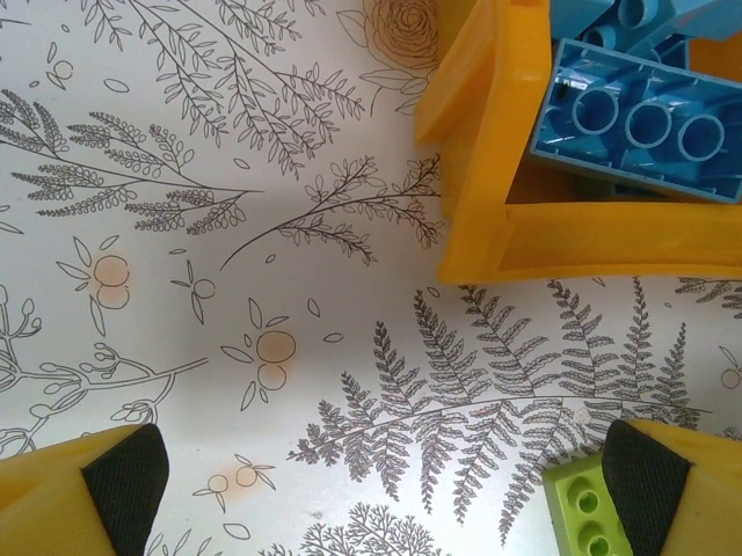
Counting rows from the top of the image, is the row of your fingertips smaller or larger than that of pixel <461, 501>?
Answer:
smaller
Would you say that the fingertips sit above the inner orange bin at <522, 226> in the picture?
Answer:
no
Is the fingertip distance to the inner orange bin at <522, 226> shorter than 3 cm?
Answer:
no
